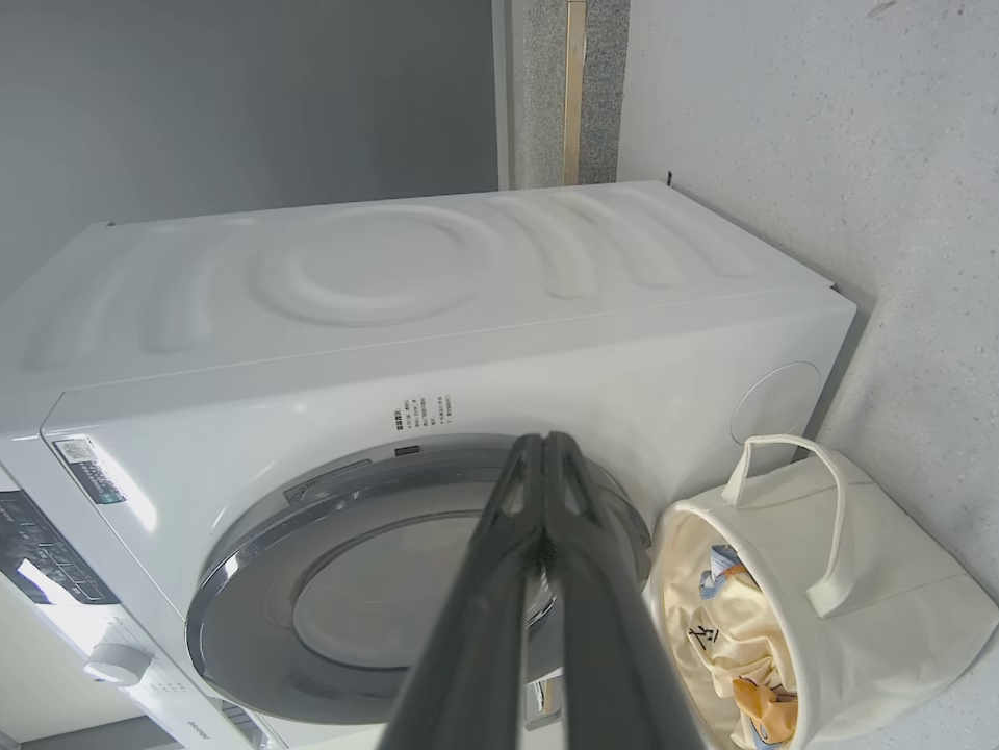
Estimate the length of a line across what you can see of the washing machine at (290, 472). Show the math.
Physical size ~ 80.4 cm
Opposite edges: (86, 669), (588, 186)
Apparent size = sqrt((588 - 86)**2 + (669 - 186)**2) = 697 px
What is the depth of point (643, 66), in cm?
90.3
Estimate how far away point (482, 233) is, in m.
0.587
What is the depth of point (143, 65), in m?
0.878
